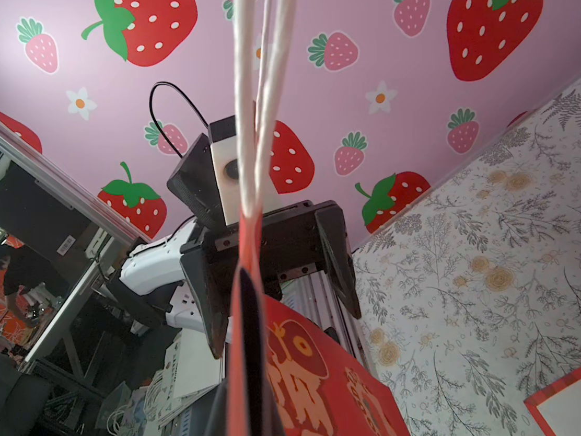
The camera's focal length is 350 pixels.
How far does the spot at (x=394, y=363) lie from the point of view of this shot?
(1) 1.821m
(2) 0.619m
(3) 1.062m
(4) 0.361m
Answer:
(2)
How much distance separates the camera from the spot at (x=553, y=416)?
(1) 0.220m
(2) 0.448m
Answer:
(2)
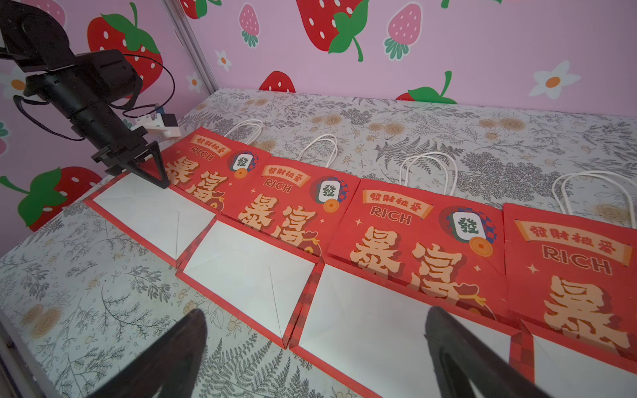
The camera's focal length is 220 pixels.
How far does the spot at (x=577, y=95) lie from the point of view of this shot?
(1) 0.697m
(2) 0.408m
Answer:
(2)
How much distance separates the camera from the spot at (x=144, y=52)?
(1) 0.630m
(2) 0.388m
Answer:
(1)
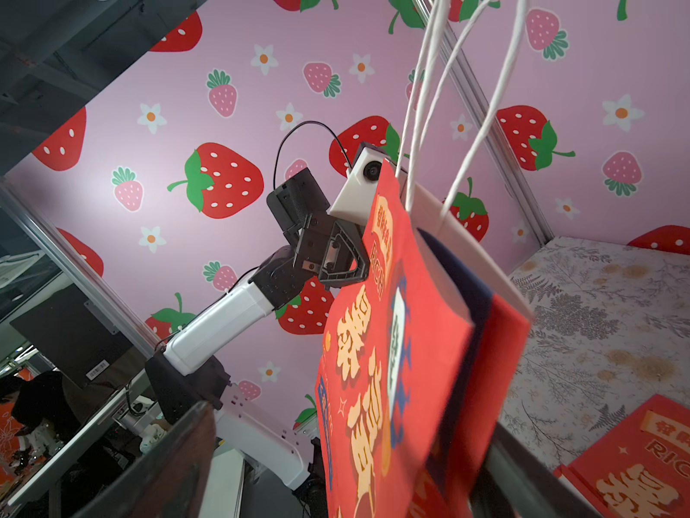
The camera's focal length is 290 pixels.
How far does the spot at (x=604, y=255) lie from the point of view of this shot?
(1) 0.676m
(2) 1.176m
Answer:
(1)
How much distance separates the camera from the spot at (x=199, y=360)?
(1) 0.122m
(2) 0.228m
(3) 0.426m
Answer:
(3)
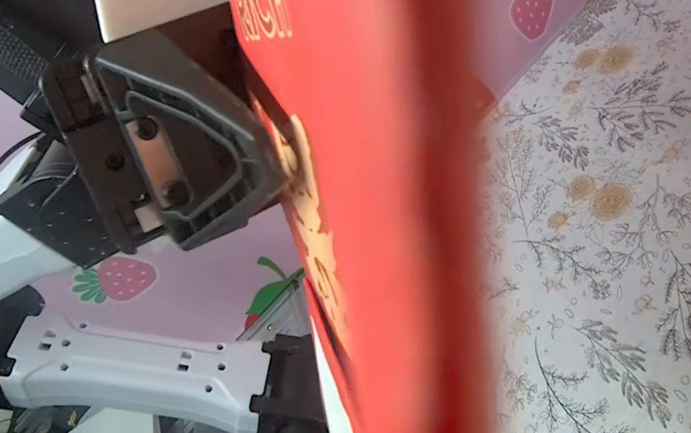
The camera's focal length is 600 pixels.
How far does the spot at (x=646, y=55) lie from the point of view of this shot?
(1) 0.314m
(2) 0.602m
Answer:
(2)
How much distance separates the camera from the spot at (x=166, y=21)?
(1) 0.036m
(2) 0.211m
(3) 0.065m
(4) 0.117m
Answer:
(2)
